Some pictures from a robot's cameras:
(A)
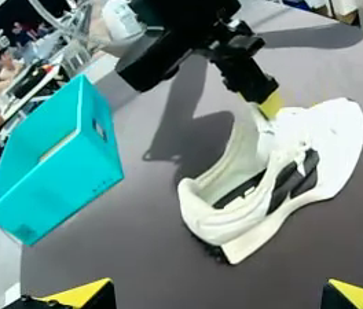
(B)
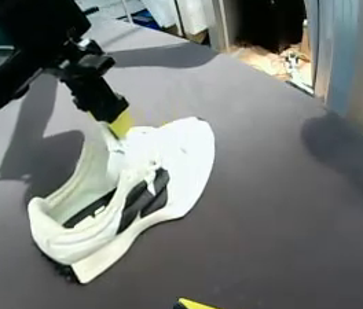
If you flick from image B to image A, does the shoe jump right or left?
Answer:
right
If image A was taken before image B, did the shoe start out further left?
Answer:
no
